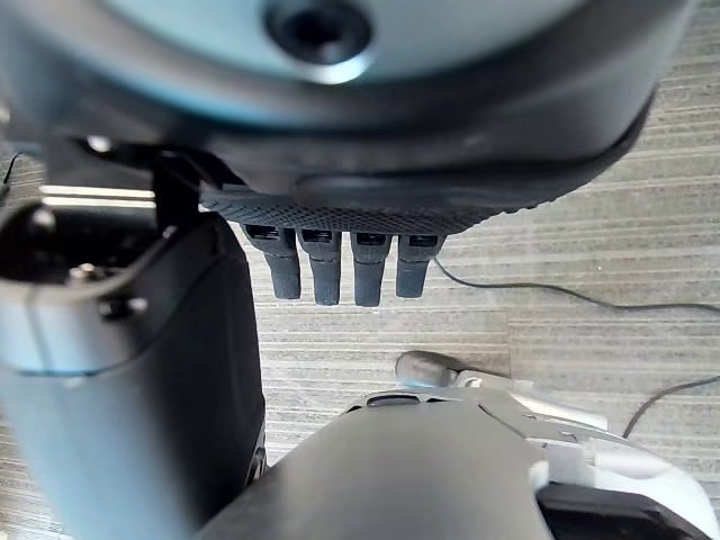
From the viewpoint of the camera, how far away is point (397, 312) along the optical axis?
636mm

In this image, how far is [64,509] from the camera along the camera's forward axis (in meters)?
0.057

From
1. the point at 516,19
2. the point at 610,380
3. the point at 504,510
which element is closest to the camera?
the point at 516,19

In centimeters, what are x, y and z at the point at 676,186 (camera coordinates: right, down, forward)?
(51.8, -15.5, 54.6)

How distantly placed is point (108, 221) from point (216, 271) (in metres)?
0.020

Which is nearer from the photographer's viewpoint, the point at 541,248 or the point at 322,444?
the point at 322,444

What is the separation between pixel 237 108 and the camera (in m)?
0.047

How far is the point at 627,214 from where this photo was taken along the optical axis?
22.01 inches

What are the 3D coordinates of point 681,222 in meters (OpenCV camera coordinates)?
(0.522, -0.096, 0.543)

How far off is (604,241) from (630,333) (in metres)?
0.156

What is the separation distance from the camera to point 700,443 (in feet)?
1.717

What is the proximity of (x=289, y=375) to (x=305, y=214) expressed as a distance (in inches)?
25.21

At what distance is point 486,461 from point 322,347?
597 millimetres

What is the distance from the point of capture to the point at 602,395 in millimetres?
556

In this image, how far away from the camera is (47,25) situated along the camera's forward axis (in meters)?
0.037

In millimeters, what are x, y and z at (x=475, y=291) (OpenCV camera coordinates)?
(209, 19, 605)

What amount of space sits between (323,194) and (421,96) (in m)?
0.025

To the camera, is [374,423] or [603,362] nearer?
[374,423]

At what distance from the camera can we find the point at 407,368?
612 mm

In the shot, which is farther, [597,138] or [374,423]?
[374,423]

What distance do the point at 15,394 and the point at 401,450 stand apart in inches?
2.90

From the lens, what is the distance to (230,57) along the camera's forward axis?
4.2 cm

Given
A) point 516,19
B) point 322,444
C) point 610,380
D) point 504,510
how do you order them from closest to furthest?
point 516,19
point 504,510
point 322,444
point 610,380
